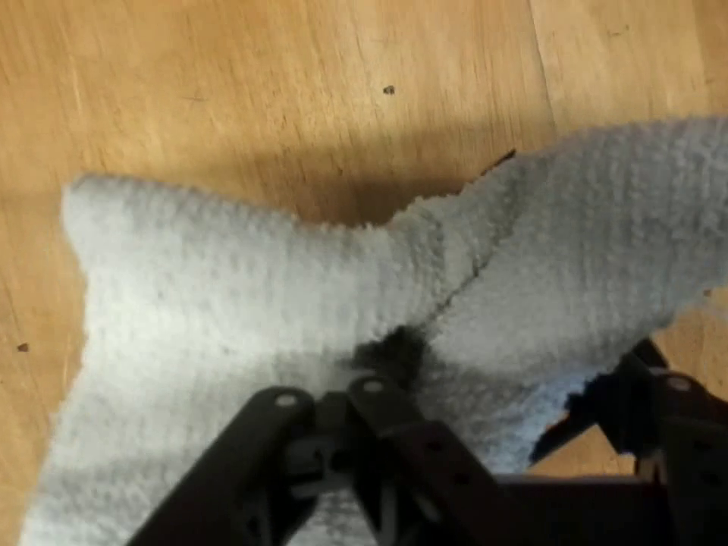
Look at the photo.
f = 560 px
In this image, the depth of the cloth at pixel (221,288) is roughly 14.3 cm.
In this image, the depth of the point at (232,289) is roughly 14.3 cm.
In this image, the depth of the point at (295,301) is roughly 14.1 cm.
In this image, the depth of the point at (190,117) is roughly 29.6 cm.
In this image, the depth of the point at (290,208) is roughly 29.7 cm.
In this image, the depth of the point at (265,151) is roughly 29.5 cm.
